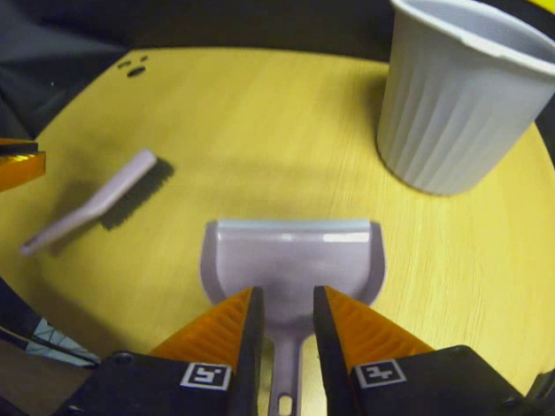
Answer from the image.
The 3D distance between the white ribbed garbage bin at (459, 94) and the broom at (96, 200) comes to 0.453 metres.
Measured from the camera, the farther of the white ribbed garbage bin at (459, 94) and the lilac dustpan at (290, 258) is the lilac dustpan.
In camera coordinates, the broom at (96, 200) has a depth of 0.327 metres.
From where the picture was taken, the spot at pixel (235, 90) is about 0.540 metres away.
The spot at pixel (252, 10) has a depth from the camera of 0.469 metres.
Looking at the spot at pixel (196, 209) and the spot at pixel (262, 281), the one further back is the spot at pixel (196, 209).
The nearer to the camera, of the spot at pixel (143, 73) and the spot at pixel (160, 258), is the spot at pixel (160, 258).
